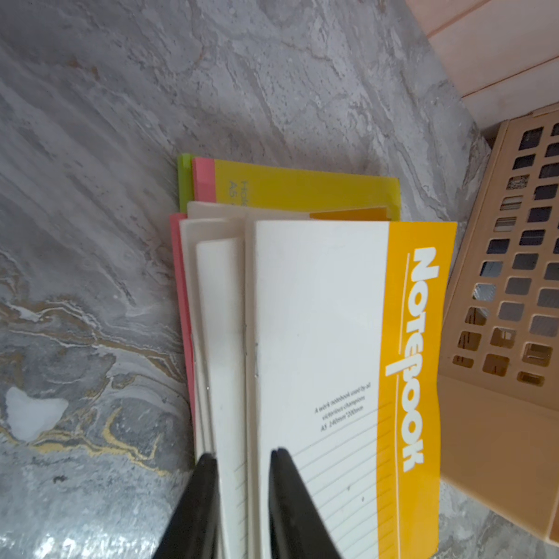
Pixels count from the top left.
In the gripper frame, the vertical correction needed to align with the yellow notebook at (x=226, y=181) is 6.3 centimeters up.
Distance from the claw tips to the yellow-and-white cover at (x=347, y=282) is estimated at 8.3 centimeters.
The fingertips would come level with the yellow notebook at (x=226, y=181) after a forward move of 8.7 centimeters.
